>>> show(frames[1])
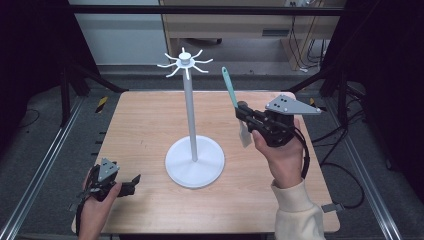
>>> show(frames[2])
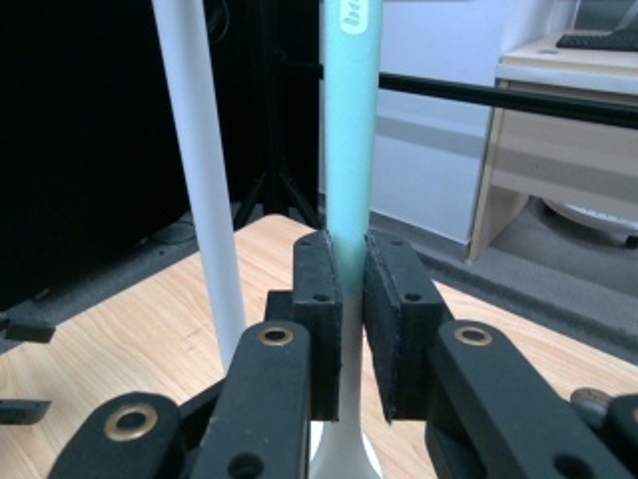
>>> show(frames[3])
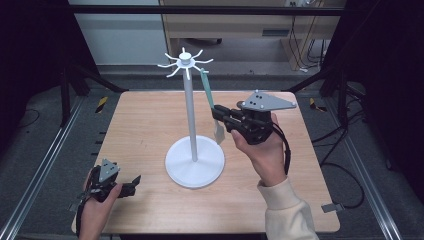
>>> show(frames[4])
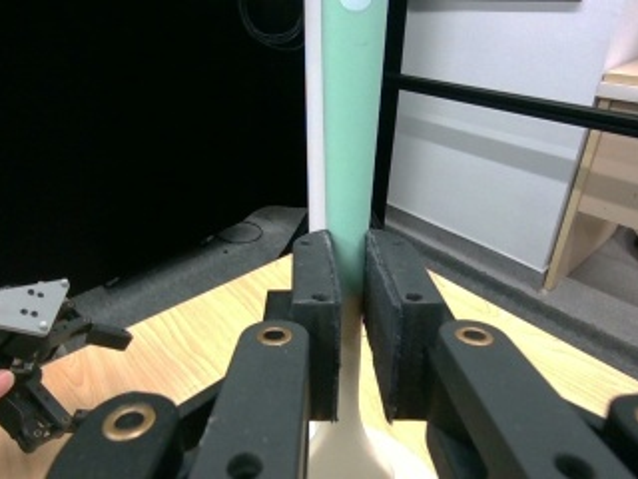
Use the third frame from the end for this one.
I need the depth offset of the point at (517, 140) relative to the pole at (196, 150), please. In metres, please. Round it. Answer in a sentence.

With the pole at (196, 150) set to zero depth, the point at (517, 140) sits at 1.2 m.

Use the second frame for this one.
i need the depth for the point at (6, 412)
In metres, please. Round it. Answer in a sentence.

The point at (6, 412) has a depth from the camera of 0.3 m.

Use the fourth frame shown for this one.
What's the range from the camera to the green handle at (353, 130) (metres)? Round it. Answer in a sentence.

The camera's distance to the green handle at (353, 130) comes out to 0.1 m.

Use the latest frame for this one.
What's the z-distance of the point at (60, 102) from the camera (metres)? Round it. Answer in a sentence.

The distance from the camera to the point at (60, 102) is 1.2 m.

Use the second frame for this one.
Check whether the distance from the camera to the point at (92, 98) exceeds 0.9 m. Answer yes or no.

Yes

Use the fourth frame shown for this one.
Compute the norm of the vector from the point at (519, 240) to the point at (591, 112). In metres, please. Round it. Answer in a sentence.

Going straight from the point at (519, 240) to the point at (591, 112) covers 0.7 m.

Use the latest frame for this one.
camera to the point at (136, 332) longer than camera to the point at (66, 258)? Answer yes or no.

No

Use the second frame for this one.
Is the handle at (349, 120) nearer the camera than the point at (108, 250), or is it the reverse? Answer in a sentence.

Of the handle at (349, 120) and the point at (108, 250), the one in front from the camera's view is the handle at (349, 120).

